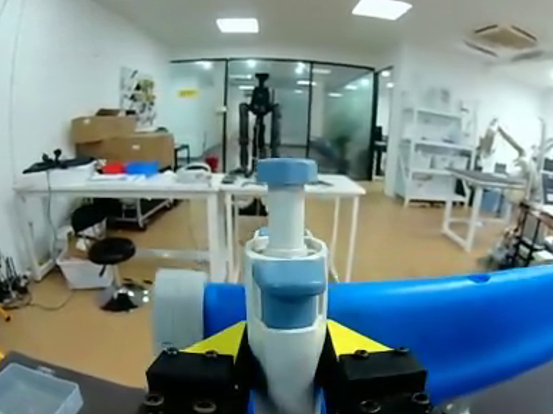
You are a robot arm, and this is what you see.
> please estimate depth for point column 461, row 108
157.4 in
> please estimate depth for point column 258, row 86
113.0 in
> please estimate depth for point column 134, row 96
152.5 in
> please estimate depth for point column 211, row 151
225.7 in
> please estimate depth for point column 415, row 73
156.6 in
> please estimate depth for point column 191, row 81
212.3 in
